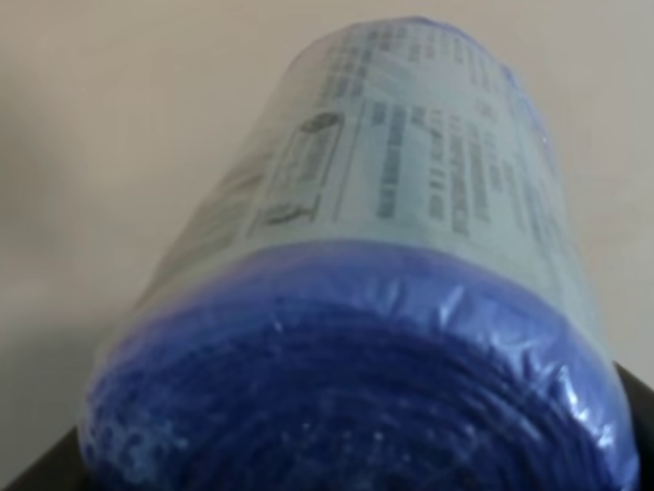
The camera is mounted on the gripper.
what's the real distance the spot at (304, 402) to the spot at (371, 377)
Approximately 0.7cm
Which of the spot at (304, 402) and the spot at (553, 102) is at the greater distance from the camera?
The spot at (553, 102)
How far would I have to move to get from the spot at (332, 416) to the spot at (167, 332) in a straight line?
Approximately 1.7cm
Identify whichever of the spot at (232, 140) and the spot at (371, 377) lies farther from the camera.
The spot at (232, 140)
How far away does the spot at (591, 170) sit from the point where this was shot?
Approximately 35.8cm
